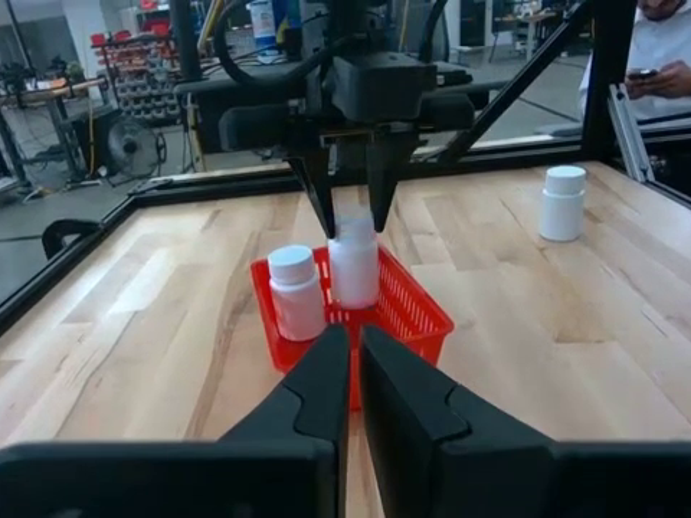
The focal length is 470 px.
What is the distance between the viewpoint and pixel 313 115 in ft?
1.074

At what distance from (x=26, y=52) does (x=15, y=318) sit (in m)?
4.040

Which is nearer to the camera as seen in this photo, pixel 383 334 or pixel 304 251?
pixel 383 334

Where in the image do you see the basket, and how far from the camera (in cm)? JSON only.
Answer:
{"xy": [418, 320], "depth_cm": 33.8}

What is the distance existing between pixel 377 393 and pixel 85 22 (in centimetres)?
464.8

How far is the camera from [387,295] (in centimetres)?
39.0

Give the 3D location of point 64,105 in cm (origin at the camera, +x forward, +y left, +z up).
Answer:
(335.0, 212.1, 115.8)

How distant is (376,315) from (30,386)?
0.995ft

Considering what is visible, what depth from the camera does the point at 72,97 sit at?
335.6cm

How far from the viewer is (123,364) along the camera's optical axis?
0.392 meters

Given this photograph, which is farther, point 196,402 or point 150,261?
point 150,261

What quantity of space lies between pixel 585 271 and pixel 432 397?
1.423ft

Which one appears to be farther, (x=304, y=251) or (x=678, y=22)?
(x=678, y=22)

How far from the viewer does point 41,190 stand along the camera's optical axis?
331.1 centimetres

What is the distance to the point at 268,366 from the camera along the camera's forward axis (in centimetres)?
37.9

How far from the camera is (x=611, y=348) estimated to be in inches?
14.30

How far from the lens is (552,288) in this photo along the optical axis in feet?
1.419

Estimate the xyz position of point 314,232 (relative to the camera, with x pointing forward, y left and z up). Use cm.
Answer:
(59.9, 4.1, 3.4)
